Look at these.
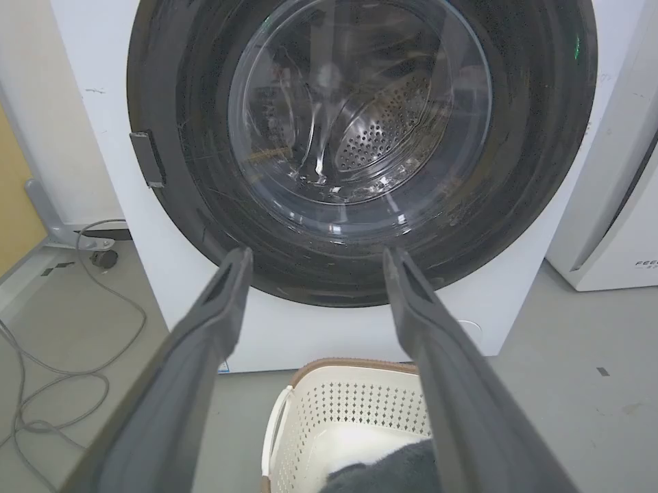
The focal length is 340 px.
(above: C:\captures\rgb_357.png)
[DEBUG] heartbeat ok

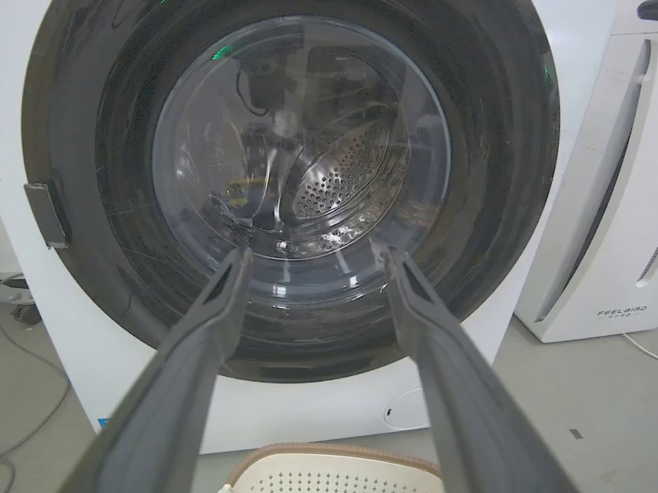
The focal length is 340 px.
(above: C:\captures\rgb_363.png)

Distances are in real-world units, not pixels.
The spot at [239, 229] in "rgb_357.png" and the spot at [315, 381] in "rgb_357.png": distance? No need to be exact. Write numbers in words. Twenty-seven centimetres
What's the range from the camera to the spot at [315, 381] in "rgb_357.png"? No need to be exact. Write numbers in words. Fifty-three centimetres
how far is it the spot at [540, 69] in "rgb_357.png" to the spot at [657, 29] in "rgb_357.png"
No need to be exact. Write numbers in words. Forty-eight centimetres
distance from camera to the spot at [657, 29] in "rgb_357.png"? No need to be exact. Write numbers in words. Fifty-six centimetres
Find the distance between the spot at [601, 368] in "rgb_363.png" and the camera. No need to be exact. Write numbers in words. Seventy-seven centimetres
